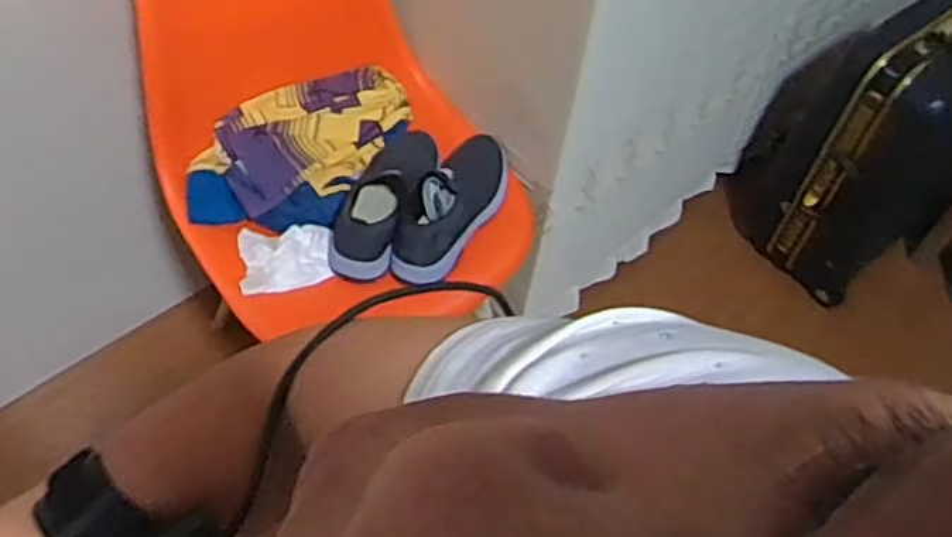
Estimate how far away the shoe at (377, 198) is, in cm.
119.7
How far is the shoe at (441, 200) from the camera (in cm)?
119.2
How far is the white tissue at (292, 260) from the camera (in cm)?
116.1
